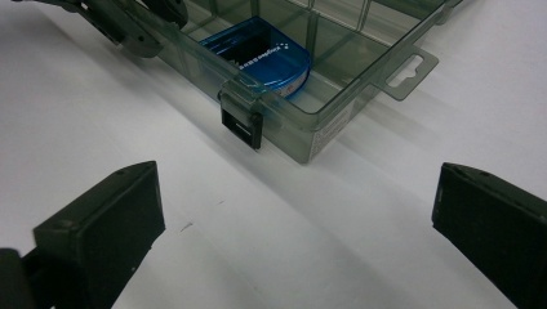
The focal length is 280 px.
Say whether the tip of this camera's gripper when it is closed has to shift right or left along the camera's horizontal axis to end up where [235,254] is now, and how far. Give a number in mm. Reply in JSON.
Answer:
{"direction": "left", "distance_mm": 26}

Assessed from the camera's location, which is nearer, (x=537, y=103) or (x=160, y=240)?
(x=160, y=240)

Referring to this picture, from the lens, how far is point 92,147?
0.16m

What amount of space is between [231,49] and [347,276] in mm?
142

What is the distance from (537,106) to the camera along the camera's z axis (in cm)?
17.3

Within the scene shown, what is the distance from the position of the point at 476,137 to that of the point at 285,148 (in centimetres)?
11.1

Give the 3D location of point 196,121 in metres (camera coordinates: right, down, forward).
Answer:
(-0.045, -0.019, 0.167)

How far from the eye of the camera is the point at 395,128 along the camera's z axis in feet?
0.54

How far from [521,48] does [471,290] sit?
0.19 meters

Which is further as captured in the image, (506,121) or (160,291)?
(506,121)

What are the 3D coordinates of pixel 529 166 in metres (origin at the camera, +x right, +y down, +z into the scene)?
(0.137, 0.007, 0.149)

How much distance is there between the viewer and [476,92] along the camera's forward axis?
0.18 m

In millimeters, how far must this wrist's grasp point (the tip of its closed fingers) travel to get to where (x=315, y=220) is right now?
34

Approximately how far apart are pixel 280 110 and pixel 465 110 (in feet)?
0.41

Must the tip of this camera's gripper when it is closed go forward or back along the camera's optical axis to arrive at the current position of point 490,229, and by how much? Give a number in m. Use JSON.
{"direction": "back", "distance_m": 0.040}

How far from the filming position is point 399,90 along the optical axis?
0.437 feet

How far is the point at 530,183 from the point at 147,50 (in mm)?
231

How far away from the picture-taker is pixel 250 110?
0.13 meters

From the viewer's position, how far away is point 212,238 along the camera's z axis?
0.421 feet

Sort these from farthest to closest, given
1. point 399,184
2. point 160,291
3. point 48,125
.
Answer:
point 48,125 → point 399,184 → point 160,291

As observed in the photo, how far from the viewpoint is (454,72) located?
19.0 centimetres

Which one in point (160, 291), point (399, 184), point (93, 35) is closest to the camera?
point (160, 291)

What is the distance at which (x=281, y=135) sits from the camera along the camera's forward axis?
0.459 ft

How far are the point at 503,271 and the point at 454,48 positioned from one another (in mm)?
189

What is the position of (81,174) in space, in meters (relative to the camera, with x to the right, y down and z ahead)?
(-0.101, 0.011, 0.147)

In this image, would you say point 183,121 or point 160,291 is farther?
point 183,121

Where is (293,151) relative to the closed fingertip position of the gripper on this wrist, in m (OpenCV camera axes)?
(0.002, -0.008, 0.033)
